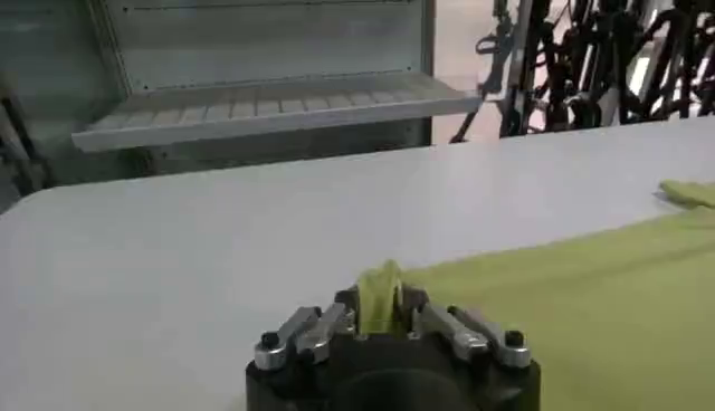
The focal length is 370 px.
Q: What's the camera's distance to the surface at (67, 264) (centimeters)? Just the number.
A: 26.2
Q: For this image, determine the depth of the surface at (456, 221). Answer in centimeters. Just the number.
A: 30.8
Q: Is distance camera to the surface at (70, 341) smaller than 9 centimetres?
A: no
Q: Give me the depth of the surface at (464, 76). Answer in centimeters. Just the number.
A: 128.1
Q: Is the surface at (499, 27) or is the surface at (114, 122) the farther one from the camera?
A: surface at (499, 27)
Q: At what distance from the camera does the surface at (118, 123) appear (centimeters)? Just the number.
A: 79.0
